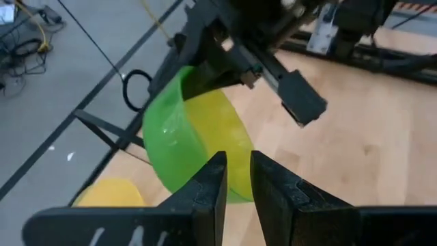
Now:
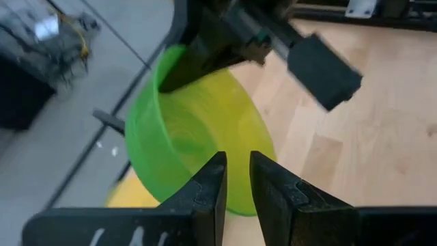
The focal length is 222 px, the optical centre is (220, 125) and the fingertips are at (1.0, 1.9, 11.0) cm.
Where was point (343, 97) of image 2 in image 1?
[313, 117]
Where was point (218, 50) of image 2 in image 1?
[220, 74]
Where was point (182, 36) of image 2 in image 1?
[192, 59]
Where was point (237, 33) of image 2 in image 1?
[238, 63]
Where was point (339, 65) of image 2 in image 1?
[312, 93]
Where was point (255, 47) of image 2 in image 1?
[251, 75]
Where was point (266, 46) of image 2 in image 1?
[258, 75]
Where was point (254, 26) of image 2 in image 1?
[251, 59]
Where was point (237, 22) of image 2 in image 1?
[238, 55]
